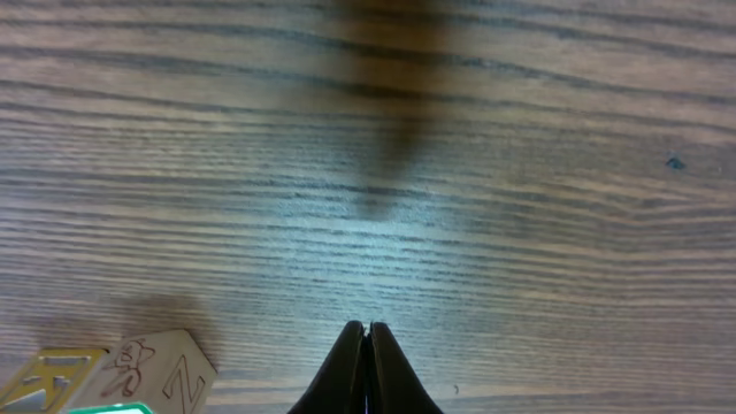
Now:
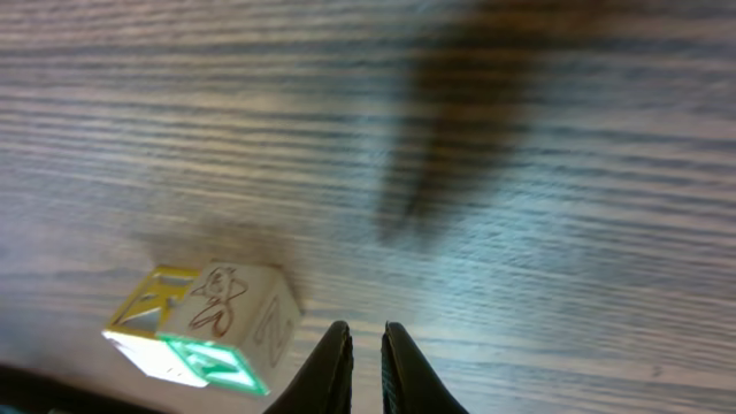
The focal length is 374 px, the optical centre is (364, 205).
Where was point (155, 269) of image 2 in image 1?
[40, 352]
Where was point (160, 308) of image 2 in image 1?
[46, 389]
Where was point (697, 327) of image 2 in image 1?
[468, 352]
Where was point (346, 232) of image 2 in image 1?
[228, 304]
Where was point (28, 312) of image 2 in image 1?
out of view
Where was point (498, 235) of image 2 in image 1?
[337, 300]
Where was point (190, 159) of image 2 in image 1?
[94, 252]
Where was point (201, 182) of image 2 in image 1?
[103, 270]
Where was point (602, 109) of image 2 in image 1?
[380, 223]
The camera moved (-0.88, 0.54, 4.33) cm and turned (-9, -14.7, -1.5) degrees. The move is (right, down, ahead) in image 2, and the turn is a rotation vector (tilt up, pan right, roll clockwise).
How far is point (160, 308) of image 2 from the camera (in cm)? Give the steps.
Same point in image 1: (46, 389)
Lens distortion: small
Without the rotation = (46, 389) rotated by (9, 14.7, 1.5) degrees = (193, 294)
Shift in x = 193 - 160 = 33 px
Pixels from centre = 193 - 364 = -171 px
Depth = (focal length * move right - pixels from centre * move ahead) / shift = (374 * (-0.88) - (-171) * 4.33) / 33 = (-329.12 - (-740.43)) / 33 = 411.31 / 33 = 12.5 cm
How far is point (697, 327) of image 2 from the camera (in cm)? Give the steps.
Same point in image 1: (468, 352)
Lens distortion: small
Without the rotation = (468, 352) rotated by (9, 14.7, 1.5) degrees = (570, 303)
Shift in x = 570 - 697 = -127 px
Pixels from centre = 570 - 364 = 206 px
Depth = (focal length * move right - pixels from centre * move ahead) / shift = (374 * (-0.88) - 206 * 4.33) / (-127) = (-329.12 - 891.98) / (-127) = -1221.1 / (-127) = 9.6 cm
